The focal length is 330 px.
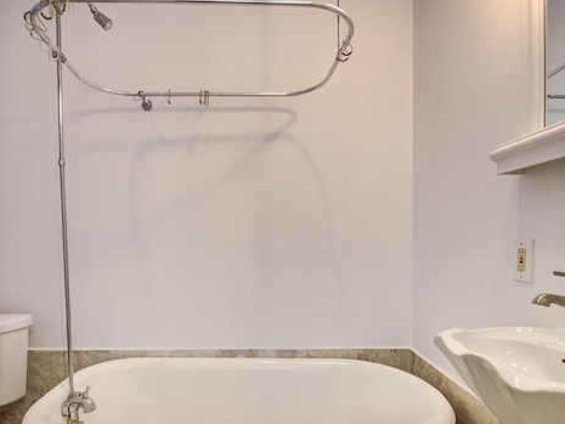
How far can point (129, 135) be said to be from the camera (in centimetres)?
154

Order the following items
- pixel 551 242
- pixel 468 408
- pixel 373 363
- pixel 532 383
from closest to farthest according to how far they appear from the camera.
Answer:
pixel 532 383 → pixel 551 242 → pixel 468 408 → pixel 373 363

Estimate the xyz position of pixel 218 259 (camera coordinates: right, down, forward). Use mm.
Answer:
(-318, 232, 1555)

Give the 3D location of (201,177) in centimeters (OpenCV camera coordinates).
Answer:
(-40, -16, 157)

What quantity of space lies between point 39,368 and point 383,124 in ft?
6.62

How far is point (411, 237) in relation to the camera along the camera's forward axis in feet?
5.56

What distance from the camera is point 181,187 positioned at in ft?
5.11

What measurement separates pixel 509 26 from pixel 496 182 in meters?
0.48

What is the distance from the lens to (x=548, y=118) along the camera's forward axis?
1.00m

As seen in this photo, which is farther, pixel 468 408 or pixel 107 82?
pixel 107 82

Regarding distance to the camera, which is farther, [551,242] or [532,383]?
[551,242]

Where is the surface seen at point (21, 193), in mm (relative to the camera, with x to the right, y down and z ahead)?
(-1249, -87, 1454)

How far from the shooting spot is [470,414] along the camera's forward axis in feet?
3.83

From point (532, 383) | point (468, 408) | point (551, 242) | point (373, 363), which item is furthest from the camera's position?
point (373, 363)

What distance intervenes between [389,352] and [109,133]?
5.60ft

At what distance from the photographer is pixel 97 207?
150cm

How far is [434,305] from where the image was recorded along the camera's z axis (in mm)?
1481

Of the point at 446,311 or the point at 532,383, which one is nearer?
the point at 532,383

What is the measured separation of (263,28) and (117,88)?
2.47 feet

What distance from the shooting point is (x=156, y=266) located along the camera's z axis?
1.52 m

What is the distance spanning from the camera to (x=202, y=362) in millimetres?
1408

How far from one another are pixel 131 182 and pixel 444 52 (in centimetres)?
146

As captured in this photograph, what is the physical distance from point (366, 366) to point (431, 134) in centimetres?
105
